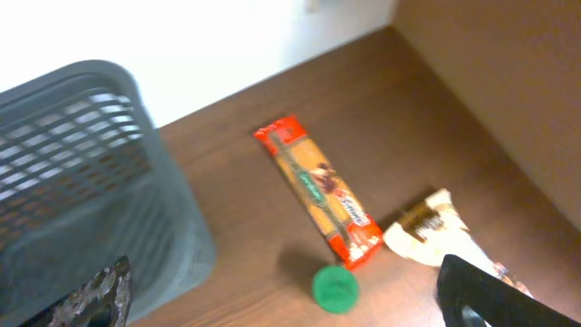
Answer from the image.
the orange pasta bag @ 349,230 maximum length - 30.5 cm
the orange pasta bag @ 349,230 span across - 7.8 cm
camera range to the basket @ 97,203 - 54.2 cm
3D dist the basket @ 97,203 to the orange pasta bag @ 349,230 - 46.2 cm
